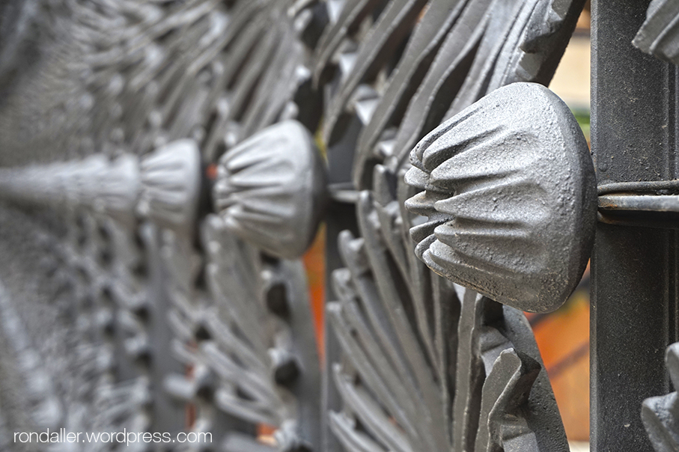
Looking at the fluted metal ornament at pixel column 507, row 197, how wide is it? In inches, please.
Something like 3.3 in.
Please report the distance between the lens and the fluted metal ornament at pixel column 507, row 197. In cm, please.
Roughly 34.6 cm.
